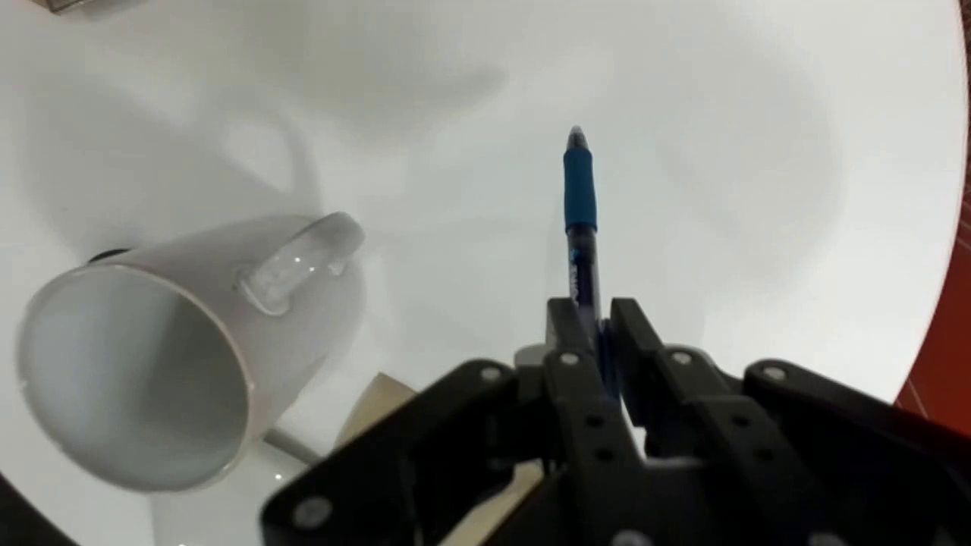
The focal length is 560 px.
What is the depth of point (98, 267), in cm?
17.6
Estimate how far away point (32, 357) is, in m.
0.19
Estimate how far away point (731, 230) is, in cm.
28.6
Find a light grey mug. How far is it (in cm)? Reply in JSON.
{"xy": [259, 327], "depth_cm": 19.6}
